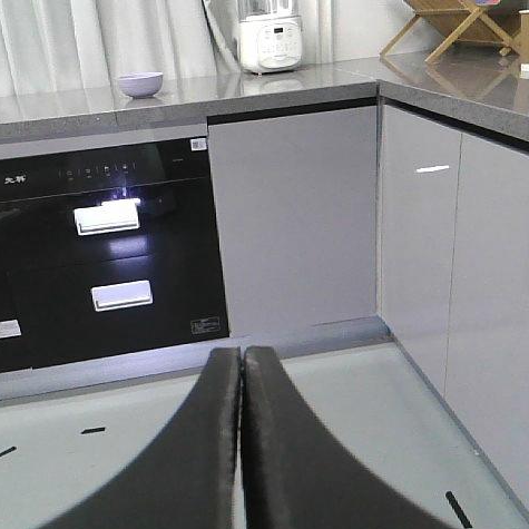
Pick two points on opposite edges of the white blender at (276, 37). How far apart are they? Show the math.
Real size ≈ 21.3 cm
Opposite edges: (238, 37), (302, 37)
Size in the image = 302 − 238 = 64 px
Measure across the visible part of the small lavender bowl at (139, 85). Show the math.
Real size ≈ 11.8 cm
Opposite edges: (118, 85), (162, 85)
Size in the image = 162 − 118 = 44 px
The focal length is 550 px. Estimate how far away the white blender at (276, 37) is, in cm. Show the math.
Depth = focal length × real size / size in the image = 550 × 21.3 / 64 = 183.0 cm
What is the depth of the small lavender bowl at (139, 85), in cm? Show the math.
Depth = focal length × real size / size in the image = 550 × 11.8 / 44 = 147.5 cm
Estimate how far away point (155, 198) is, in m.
1.499
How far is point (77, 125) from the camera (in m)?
1.380
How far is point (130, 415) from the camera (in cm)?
158.7
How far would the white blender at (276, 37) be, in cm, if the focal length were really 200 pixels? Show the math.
Depth = focal length × real size / size in the image = 200 × 21.3 / 64 = 66.6 cm
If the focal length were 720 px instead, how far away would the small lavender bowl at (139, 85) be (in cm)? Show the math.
Depth = focal length × real size / size in the image = 720 × 11.8 / 44 = 193.1 cm
